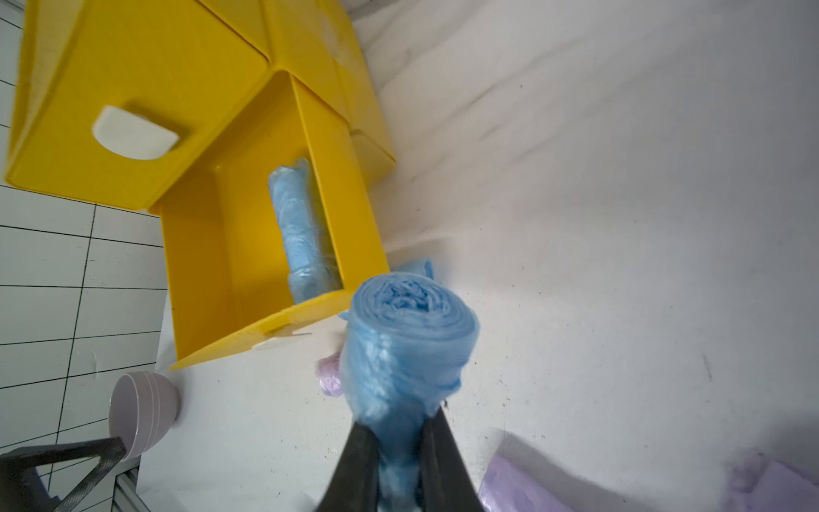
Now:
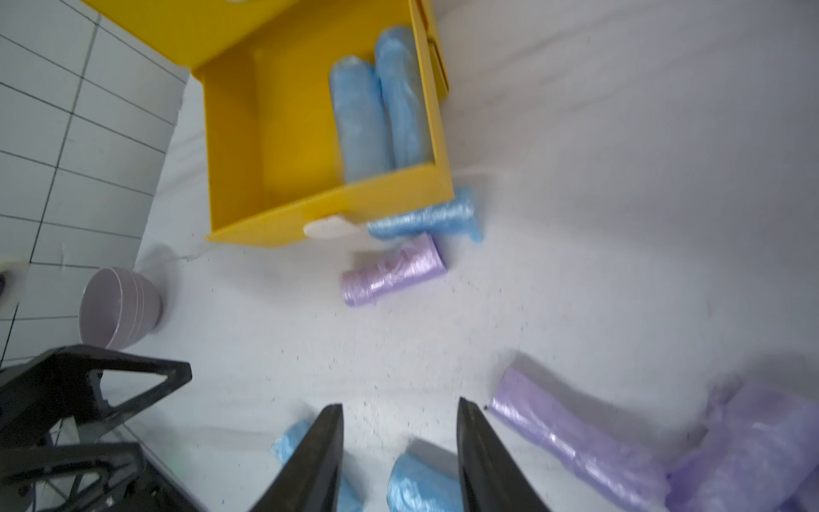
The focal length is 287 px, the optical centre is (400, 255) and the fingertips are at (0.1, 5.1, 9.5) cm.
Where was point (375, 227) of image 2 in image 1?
[340, 314]
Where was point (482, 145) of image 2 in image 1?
[436, 209]
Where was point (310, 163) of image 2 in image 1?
[268, 264]
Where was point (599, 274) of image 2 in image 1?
[576, 335]
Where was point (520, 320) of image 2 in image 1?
[501, 395]
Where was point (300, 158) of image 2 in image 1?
[260, 259]
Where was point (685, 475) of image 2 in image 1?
out of view
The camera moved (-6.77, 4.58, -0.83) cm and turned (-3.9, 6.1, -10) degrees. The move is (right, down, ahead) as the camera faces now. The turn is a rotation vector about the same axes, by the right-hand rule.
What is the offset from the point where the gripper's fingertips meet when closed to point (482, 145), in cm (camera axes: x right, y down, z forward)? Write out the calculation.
In image 1: (436, 209)
Lens distortion: small
Without the rotation = (436, 209) rotated by (3.9, -6.1, 10) degrees = (415, 194)
Shift in x = 415 - 482 = -67 px
Pixels from centre = 415 - 400 = 15 px
Depth = (focal length * move right - pixels from centre * move ahead) / shift = (287 * (-6.77) - 15 * (-0.83)) / (-67) = (-1942.99 - (-12.45)) / (-67) = -1930.54 / (-67) = 28.8 cm
Right of the camera: about 8.3 cm
Down from the camera: about -10.3 cm
Offset = (right, down, depth) - fingertips = (8.3, -10.3, 28.8) - (0.1, 5.1, 9.5) = (8.2, -15.4, 19.3) cm
Between the fingers? no
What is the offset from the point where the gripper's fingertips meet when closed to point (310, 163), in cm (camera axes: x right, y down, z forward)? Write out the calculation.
In image 1: (268, 264)
Lens distortion: small
Without the rotation = (268, 264) rotated by (3.9, -6.1, 10) degrees = (231, 217)
Shift in x = 231 - 310 = -79 px
Pixels from centre = 231 - 400 = -169 px
Depth = (focal length * move right - pixels from centre * move ahead) / shift = (287 * (-6.77) - (-169) * (-0.83)) / (-79) = (-1942.99 - 140.27) / (-79) = -2083.26 / (-79) = 26.4 cm
Right of the camera: about -8.3 cm
Down from the camera: about -7.9 cm
Offset = (right, down, depth) - fingertips = (-8.3, -7.9, 26.4) - (0.1, 5.1, 9.5) = (-8.4, -13.0, 16.9) cm
Between the fingers? no
